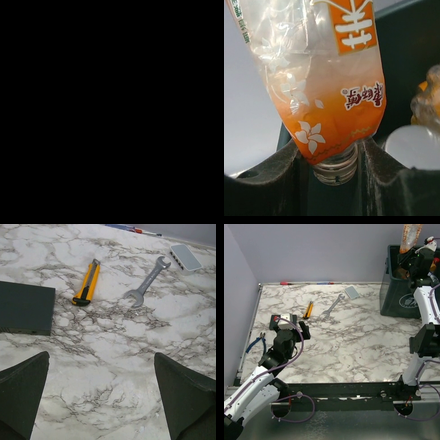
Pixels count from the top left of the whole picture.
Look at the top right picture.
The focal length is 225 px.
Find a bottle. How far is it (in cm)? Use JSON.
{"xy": [316, 49], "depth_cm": 8.9}
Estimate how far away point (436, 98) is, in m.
0.175
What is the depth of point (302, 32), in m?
0.087
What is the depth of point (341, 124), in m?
0.102
